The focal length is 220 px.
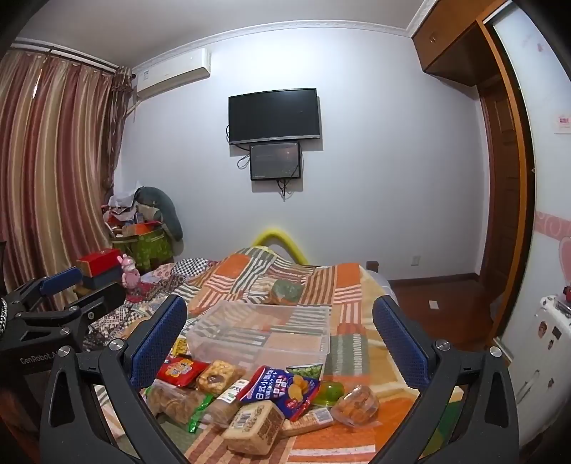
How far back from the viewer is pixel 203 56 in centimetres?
143.0

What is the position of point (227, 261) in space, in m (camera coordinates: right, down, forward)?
(-0.244, 0.111, 1.029)

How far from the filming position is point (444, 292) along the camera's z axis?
1566mm

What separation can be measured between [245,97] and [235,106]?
0.382 ft

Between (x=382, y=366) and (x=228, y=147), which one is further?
(x=228, y=147)

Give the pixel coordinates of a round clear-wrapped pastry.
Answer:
[355,405]

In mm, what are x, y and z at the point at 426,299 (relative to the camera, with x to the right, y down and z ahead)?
(1255, 529, 1518)

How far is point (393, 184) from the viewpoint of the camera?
1610 millimetres

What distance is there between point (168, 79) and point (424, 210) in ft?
8.739

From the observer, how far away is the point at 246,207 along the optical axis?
1831 millimetres

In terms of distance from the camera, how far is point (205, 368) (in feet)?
1.097

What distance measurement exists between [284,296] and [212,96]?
1.826 metres

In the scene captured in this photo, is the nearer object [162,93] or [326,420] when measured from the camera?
[326,420]

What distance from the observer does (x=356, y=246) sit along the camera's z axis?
70.11 inches

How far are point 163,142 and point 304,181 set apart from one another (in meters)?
1.407

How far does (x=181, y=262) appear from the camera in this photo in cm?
128.8

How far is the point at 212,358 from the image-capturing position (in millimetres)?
355

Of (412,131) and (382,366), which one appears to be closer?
(382,366)

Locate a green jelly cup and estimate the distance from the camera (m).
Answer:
(330,393), 0.262 m
